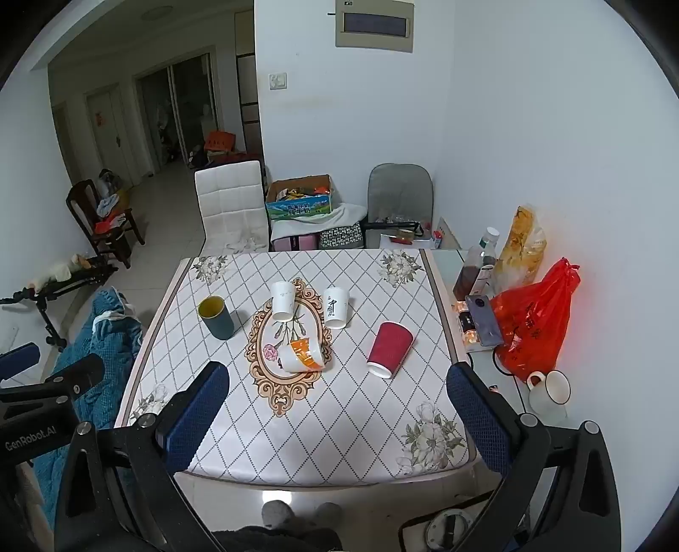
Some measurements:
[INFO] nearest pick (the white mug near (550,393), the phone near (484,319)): white mug
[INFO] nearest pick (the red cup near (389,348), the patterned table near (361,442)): patterned table
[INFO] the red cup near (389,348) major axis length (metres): 0.13
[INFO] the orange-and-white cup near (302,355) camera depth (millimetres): 555
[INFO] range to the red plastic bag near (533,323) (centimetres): 51
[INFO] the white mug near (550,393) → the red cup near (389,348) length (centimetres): 44
